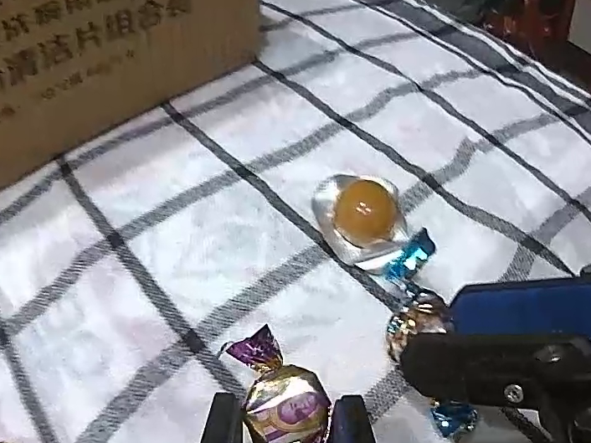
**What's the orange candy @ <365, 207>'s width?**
0.024 meters

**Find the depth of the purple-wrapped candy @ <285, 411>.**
0.121 meters

